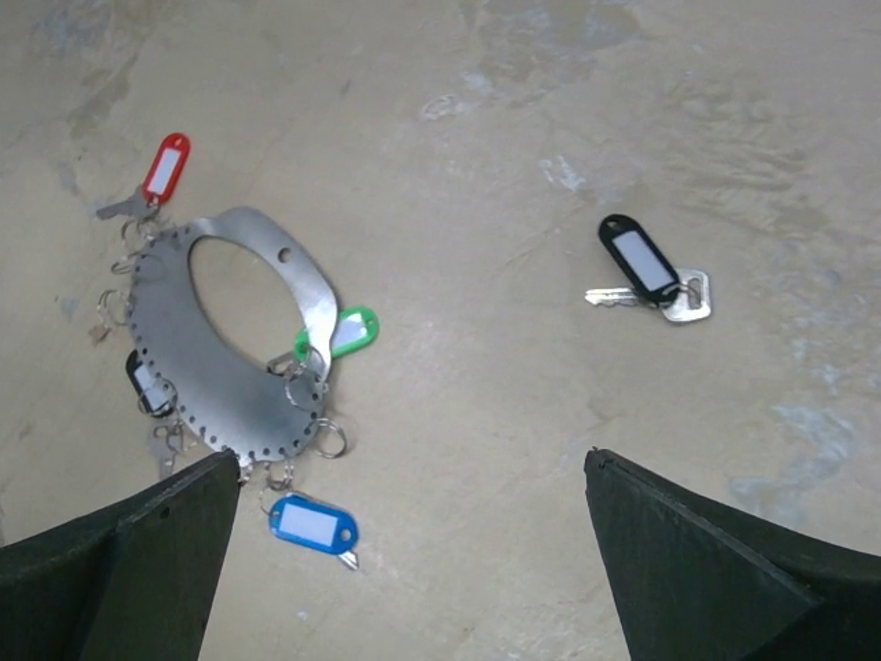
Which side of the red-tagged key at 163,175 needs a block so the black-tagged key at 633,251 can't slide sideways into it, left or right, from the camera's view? Right.
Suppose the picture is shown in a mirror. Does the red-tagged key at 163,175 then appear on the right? Yes.
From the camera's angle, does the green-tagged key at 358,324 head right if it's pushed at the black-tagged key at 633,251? Yes.
